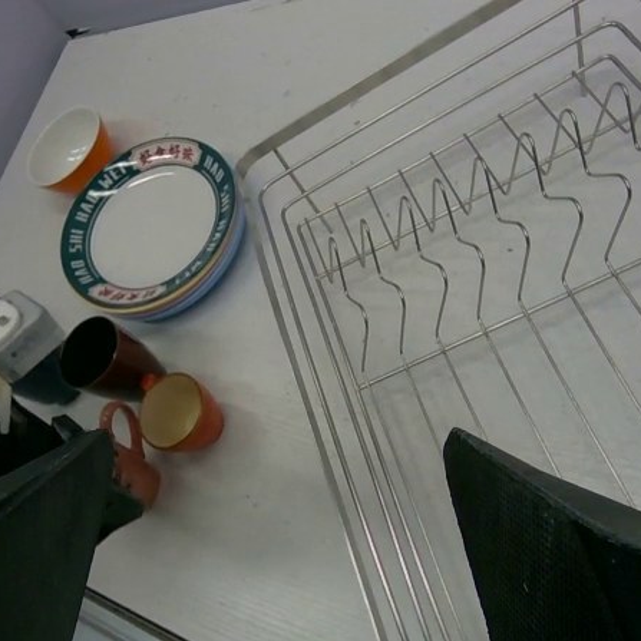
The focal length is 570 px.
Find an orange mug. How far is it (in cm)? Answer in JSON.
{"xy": [184, 410], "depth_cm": 45.1}
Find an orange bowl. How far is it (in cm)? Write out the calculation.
Position in the image: (69, 148)
Opposite edges: (38, 185), (101, 120)
Span in pixels = sqrt((101 - 38)**2 + (185 - 120)**2) = 91 px
True span ~ 11.0 cm
Distance from the camera = focal length * true span / span in pixels = 570 * 11.0 / 91 = 68.9 cm
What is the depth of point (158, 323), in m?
0.573
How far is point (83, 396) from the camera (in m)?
0.586
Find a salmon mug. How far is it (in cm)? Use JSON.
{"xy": [128, 456], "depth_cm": 48.4}
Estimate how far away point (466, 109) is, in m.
0.493
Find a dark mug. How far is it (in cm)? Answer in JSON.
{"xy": [98, 360], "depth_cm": 51.2}
